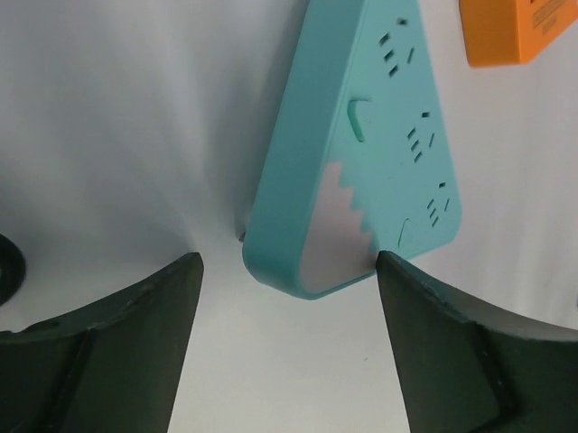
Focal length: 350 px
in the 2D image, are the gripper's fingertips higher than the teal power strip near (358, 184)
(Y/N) N
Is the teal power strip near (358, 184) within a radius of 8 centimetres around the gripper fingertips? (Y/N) Y
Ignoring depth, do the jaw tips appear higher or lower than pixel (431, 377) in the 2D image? higher
